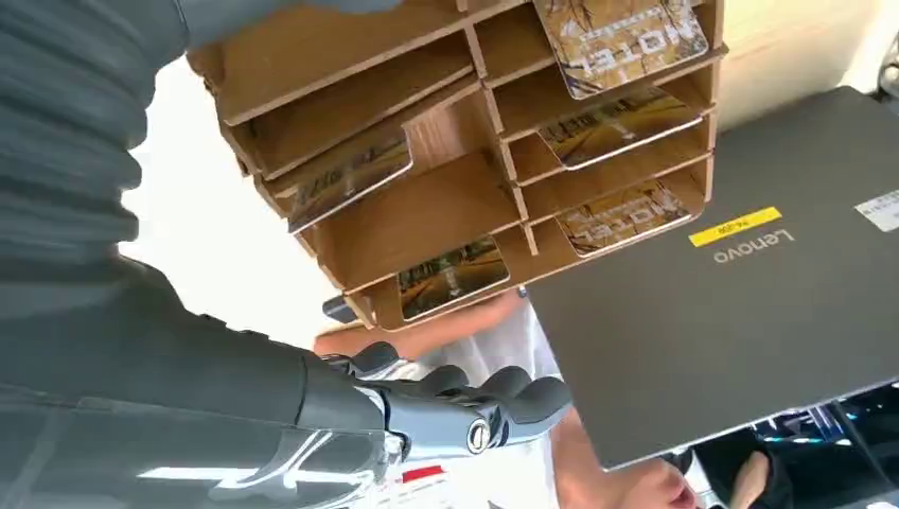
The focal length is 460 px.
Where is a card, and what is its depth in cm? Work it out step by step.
Pixel: (466, 269)
Opposite edges: (400, 298), (500, 256)
Span in pixels = √((500 - 400)² + (298 - 256)²) = 108 px
Actual span ≈ 5.2 cm
Depth = focal length × actual span / span in pixels = 460 × 5.2 / 108 = 22.1 cm
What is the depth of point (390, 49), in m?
0.167
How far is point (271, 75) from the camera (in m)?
0.176
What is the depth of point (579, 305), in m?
0.369
